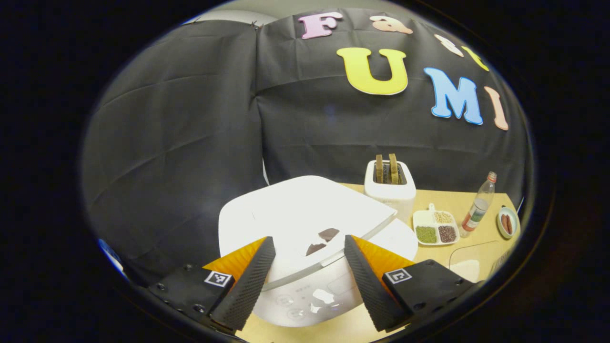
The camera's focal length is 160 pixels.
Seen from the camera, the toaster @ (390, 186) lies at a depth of 14.2 inches.
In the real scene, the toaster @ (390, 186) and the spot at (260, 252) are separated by 14.2 inches, point to point.
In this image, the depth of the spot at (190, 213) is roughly 23.7 inches.
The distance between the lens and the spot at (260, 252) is 4.6 inches.
